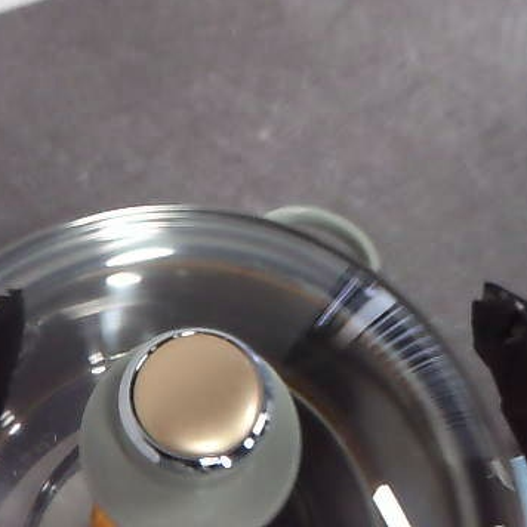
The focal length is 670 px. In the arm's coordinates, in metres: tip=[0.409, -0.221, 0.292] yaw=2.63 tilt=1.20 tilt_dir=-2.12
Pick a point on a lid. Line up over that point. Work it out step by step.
Lid: at (397, 449)
Spot straight below the gripper: (221, 518)
Error right in the image ≈ 0.081 m
Error up in the image ≈ 0.062 m
Image right, in the arm's axes = (cos(yaw), sin(yaw)) = (cos(2.63), sin(2.63)) = (-0.872, 0.490)
Image up, in the arm's axes = (-sin(yaw), cos(yaw)) = (-0.490, -0.872)
Move = error right × image right + error up × image up = 0.081 × (-0.872, 0.490) + 0.062 × (-0.490, -0.872) = (-0.101, -0.014) m
New position = tip + move = (0.409, -0.221) + (-0.101, -0.014) = (0.308, -0.235) m
Distance to move = √((-0.101)² + (-0.014)²) = 0.102 m
Lined up to begin with (within 0.02 m)? 0.102 ≥ 0.02, so no
